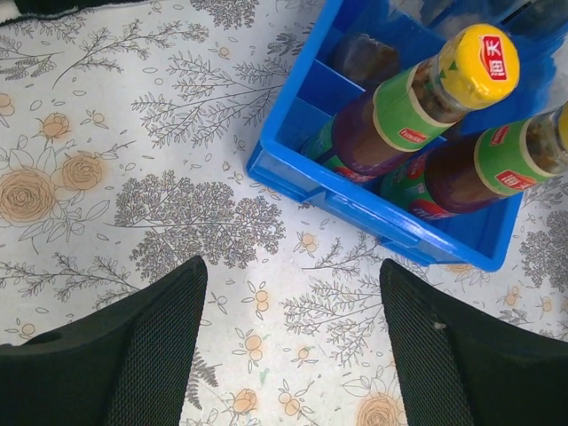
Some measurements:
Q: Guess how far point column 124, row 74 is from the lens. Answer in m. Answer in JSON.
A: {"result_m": 0.306}
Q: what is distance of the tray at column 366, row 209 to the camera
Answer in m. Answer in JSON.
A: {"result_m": 0.246}
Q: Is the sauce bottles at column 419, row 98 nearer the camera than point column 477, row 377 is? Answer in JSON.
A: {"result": false}
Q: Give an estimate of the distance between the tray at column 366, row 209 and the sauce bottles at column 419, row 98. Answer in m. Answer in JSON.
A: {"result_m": 0.083}
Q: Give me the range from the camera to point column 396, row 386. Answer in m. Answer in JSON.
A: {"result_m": 0.325}
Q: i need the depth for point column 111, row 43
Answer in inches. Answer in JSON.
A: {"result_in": 12.1}
